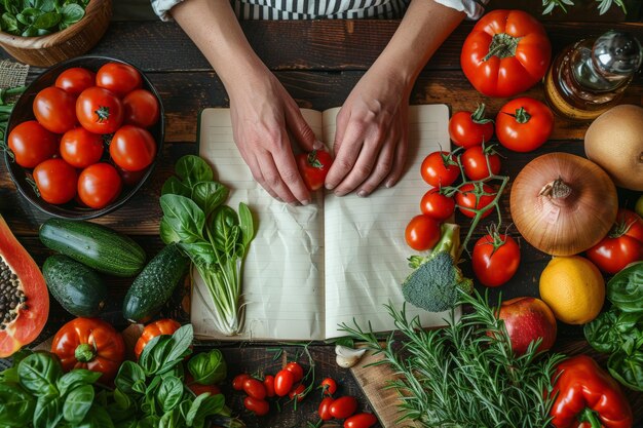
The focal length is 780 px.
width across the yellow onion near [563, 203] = 10.8 cm
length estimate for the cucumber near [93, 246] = 12.0 cm
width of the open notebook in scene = 31.7 cm
